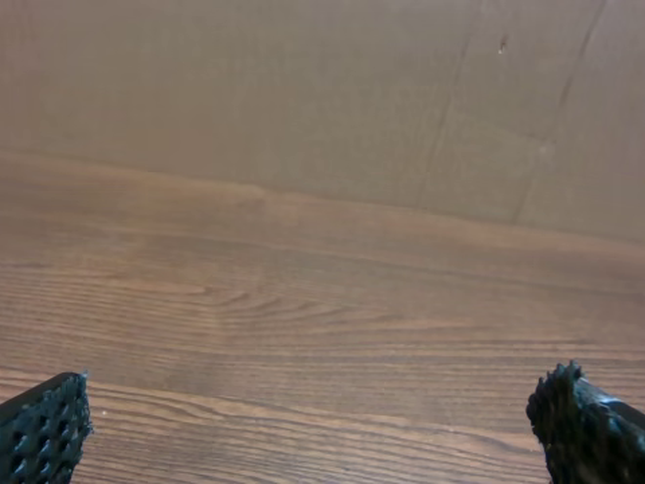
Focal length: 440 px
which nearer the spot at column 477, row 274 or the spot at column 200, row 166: The spot at column 477, row 274
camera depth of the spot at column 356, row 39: 54.2 cm
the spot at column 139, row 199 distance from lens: 52.3 cm
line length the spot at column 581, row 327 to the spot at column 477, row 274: 11.1 cm
